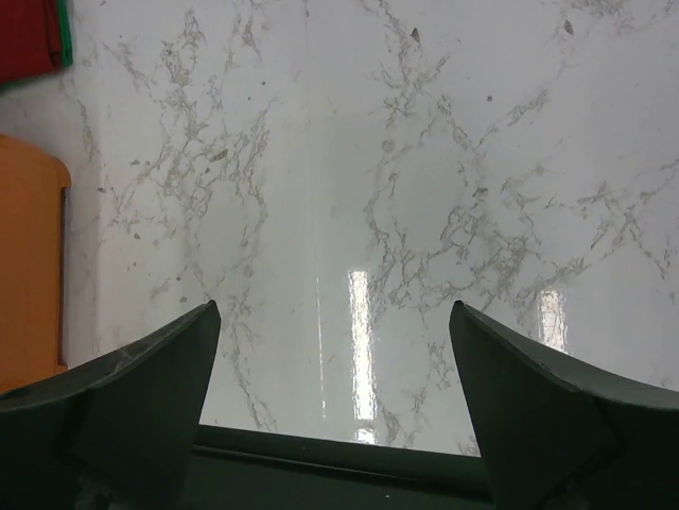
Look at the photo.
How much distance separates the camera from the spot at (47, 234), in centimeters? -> 51.2 centimetres or so.
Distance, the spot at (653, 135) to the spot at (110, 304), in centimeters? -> Somewhere around 58.6 centimetres.
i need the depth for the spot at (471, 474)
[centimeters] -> About 35.8 centimetres from the camera.
